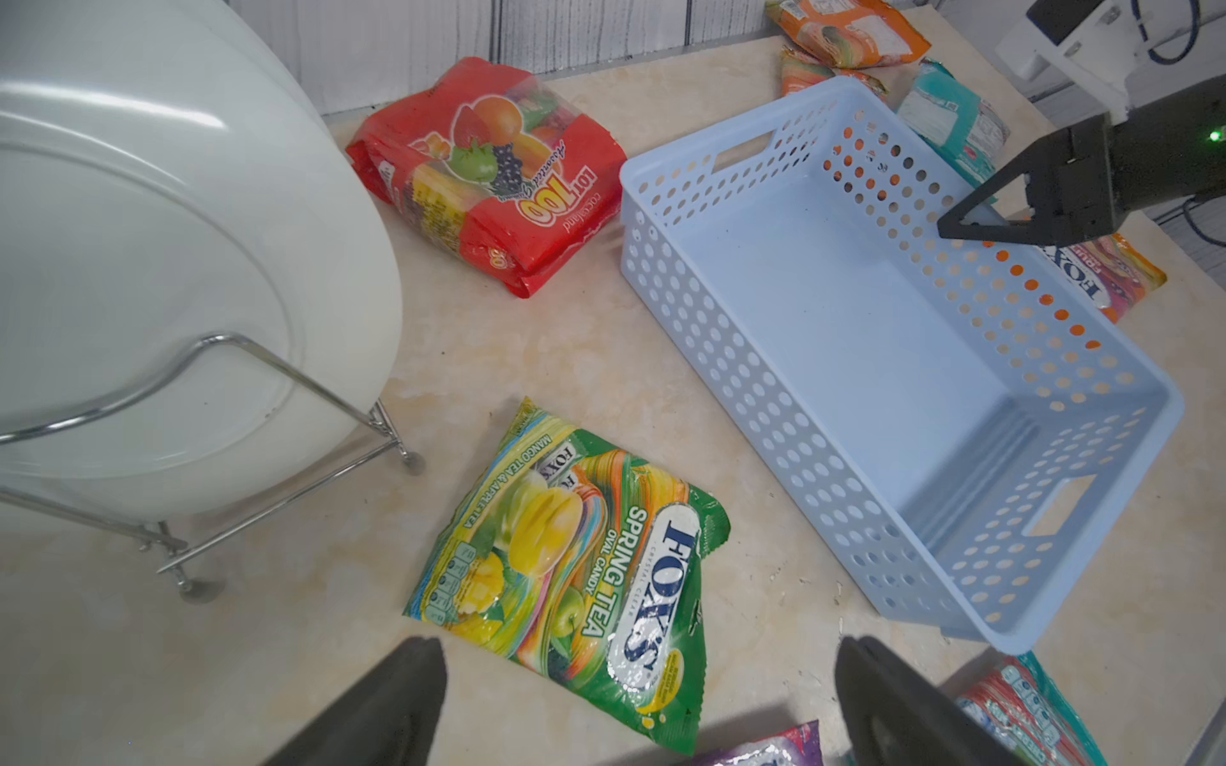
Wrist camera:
Gust hitting the orange candy bag at (x=853, y=33) on its outward-facing side: would it move right or left in the photo?
Left.
After flipping this image so left swaps with right, is the basket at (x=934, y=389) on the left or right?
Left.
The basket at (x=934, y=389) would end up on which side, right or left, if the picture were turned through 180°?
Left.
